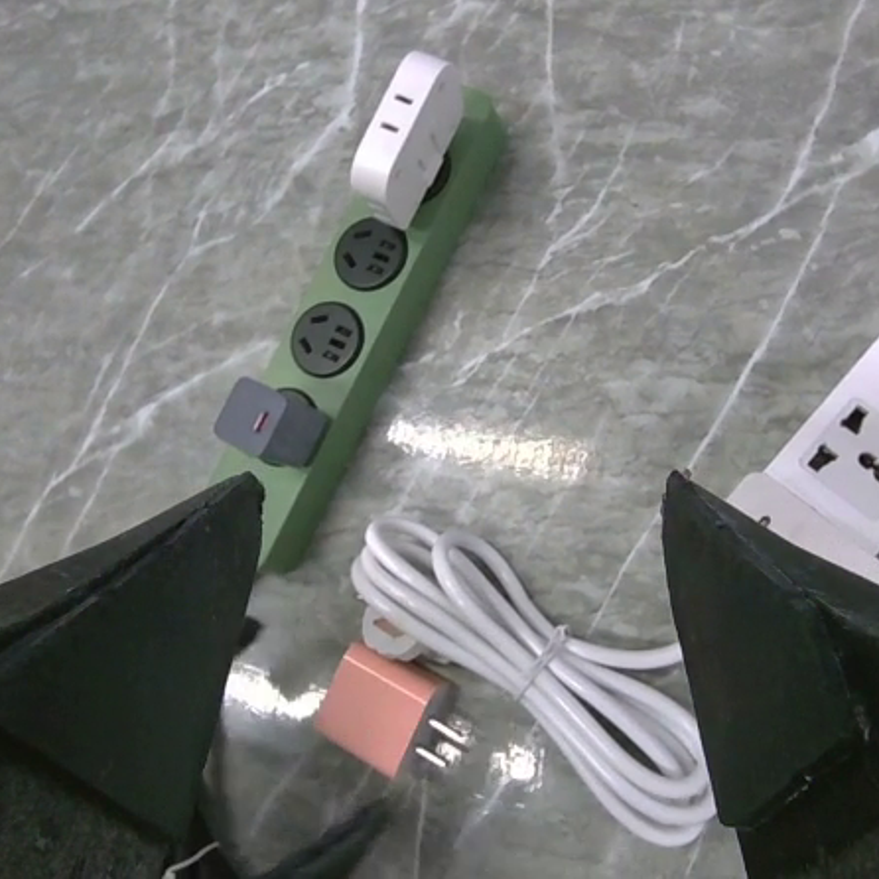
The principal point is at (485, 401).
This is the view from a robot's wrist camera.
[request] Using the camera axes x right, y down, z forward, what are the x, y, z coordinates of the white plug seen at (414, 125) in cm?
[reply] [-2.7, -10.9, 30.6]
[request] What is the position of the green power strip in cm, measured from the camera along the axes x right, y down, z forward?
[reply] [-8.2, 4.1, 34.7]
